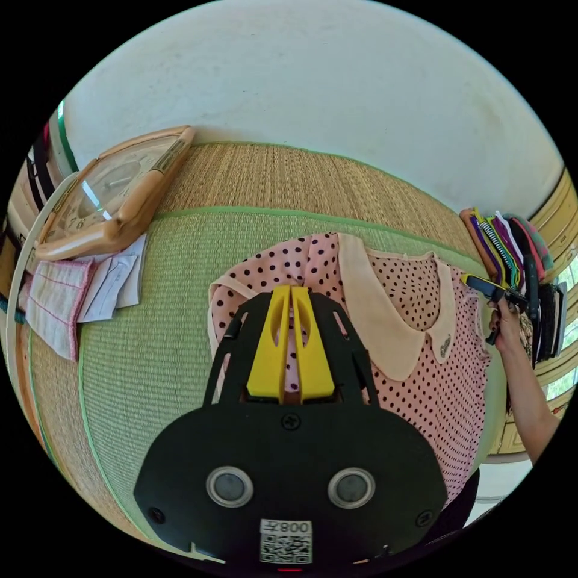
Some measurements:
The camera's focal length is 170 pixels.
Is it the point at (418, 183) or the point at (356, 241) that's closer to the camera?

point at (356, 241)

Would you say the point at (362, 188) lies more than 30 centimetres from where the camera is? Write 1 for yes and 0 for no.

1

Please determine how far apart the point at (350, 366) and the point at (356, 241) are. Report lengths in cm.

23.6

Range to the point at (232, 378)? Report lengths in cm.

6.5

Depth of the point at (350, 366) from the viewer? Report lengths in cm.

7.0

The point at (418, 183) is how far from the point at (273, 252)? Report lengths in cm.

71.6

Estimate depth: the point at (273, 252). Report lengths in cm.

22.5

